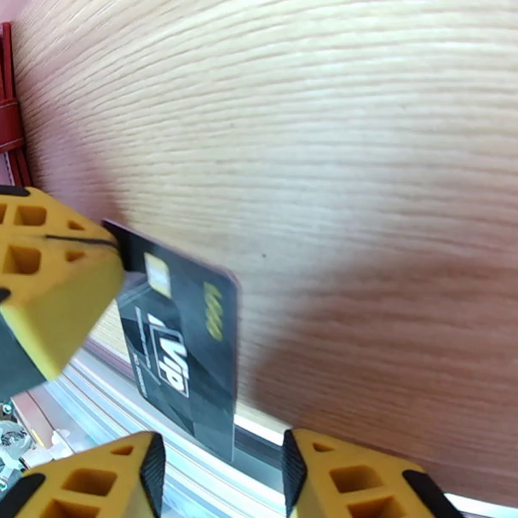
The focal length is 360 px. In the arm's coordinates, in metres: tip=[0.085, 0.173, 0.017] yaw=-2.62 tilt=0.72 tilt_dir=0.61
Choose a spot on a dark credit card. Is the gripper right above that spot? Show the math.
Dark credit card: at (177, 302)
Spot straight below the gripper: (255, 419)
Error right in the image ≈ -0.027 m
Error up in the image ≈ 0.031 m
Image right, in the arm's axes = (cos(yaw), sin(yaw)) = (cos(-2.62), sin(-2.62)) = (-0.867, -0.498)
Image up, in the arm's axes = (-sin(yaw), cos(yaw)) = (0.498, -0.867)
Move = error right · image right + error up · image up = -0.027 · (-0.867, -0.498) + 0.031 · (0.498, -0.867) = (0.039, -0.013) m
New position = tip + move = (0.085, 0.173) + (0.039, -0.013) = (0.124, 0.160) m
Distance to move = √(0.039² + (-0.013)²) = 0.041 m
Lined up (within 0.02 m)? 0.041 ≥ 0.02, so no
